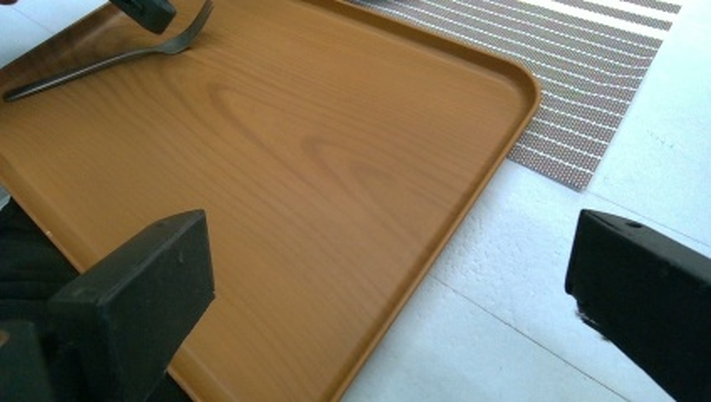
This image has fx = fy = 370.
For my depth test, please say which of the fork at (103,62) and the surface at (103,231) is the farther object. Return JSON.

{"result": "fork at (103,62)"}

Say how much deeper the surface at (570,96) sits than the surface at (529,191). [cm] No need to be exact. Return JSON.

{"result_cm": 3}

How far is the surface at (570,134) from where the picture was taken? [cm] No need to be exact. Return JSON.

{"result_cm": 22}

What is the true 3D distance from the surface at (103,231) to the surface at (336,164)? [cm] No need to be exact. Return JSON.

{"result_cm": 15}

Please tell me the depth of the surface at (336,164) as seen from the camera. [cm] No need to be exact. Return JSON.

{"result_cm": 23}

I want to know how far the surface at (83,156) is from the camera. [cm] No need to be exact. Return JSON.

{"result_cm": 26}

